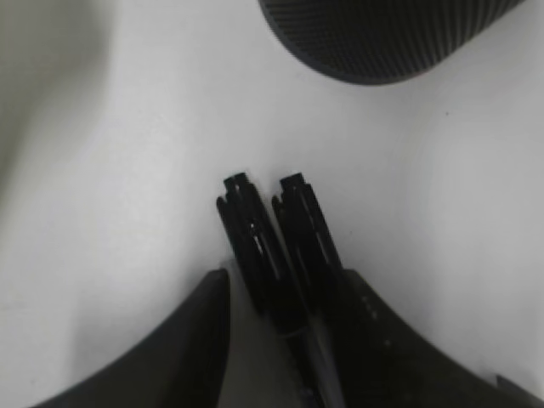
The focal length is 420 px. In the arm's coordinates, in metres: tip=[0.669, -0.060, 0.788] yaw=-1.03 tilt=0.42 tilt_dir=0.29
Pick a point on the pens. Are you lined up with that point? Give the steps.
Pens: at (255, 246)
Going straight down, the gripper lands at: (281, 311)
Offset right in the picture ≈ -0.008 m
Offset up in the picture ≈ 0.019 m
Picture right, in the arm's axes = (cos(yaw), sin(yaw)) = (cos(-1.03), sin(-1.03)) = (0.515, -0.857)
Picture up, in the arm's axes = (-sin(yaw), cos(yaw)) = (0.857, 0.515)
Move = offset right * picture right + offset up * picture up = -0.008 * (0.515, -0.857) + 0.019 * (0.857, 0.515) = (0.012, 0.017) m
New position = tip + move = (0.669, -0.060) + (0.012, 0.017) = (0.681, -0.043) m
Length of the move = sqrt(0.012^2 + 0.017^2) = 0.021 m
Lined up (within 0.02 m)? 0.021 >= 0.02, so no
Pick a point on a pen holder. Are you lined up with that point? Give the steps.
Pen holder: at (391, 34)
Going straight down, the gripper lands at: (281, 311)
Offset right in the picture ≈ 0.024 m
Offset up in the picture ≈ 0.072 m
Picture right, in the arm's axes = (cos(yaw), sin(yaw)) = (cos(-1.03), sin(-1.03)) = (0.515, -0.857)
Picture up, in the arm's axes = (-sin(yaw), cos(yaw)) = (0.857, 0.515)
Move = offset right * picture right + offset up * picture up = 0.024 * (0.515, -0.857) + 0.072 * (0.857, 0.515) = (0.074, 0.017) m
New position = tip + move = (0.669, -0.060) + (0.074, 0.017) = (0.743, -0.043) m
Length of the move = sqrt(0.074^2 + 0.017^2) = 0.076 m
Lined up (within 0.02 m)? 0.076 >= 0.02, so no
